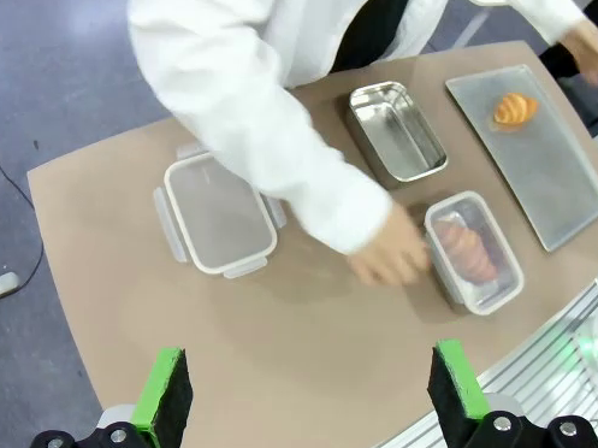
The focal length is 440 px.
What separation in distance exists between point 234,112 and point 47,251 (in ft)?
1.155

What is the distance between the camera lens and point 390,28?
0.701m

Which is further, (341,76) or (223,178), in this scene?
(341,76)

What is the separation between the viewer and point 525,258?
747mm

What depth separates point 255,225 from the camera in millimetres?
644

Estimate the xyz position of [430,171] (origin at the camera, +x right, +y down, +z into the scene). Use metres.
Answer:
(0.216, -0.087, 0.696)

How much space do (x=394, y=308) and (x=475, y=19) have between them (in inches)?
47.77

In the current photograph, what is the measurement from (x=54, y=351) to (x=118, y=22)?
145.8cm

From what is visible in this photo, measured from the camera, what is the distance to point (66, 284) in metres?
0.558

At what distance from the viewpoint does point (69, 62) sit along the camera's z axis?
1.654m

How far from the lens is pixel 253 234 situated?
0.639 m

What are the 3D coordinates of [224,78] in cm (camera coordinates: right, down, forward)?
(-8.2, -15.8, 45.4)

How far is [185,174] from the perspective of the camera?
0.649 m

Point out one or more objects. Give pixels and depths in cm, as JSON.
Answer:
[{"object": "croissant", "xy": [514, 111], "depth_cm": 82.7}, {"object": "steel box", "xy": [397, 133], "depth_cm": 77.3}, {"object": "lidded container", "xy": [475, 249], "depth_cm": 67.8}, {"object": "loose lid", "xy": [215, 213], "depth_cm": 63.8}, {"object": "tray", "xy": [551, 180], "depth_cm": 83.6}]

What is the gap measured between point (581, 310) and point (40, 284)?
1655mm

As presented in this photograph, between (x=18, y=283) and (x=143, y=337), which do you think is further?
(x=18, y=283)

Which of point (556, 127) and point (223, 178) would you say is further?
point (556, 127)

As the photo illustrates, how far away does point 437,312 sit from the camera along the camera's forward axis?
66.7 centimetres
